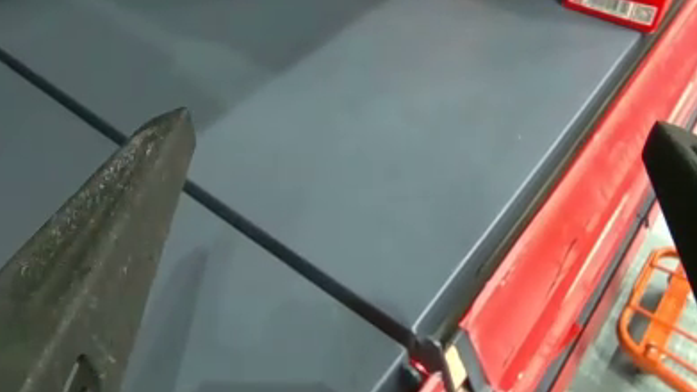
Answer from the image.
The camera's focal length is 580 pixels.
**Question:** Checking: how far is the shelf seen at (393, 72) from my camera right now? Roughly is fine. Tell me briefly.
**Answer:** 26 centimeters, roughly.

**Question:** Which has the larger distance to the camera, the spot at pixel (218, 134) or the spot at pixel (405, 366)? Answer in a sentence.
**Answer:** The spot at pixel (218, 134) is more distant.

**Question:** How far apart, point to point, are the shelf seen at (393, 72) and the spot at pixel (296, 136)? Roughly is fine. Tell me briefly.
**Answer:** Straight line: 6 centimeters.

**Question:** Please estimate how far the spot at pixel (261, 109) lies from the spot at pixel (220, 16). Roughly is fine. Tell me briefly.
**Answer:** Roughly 7 centimeters in a straight line.

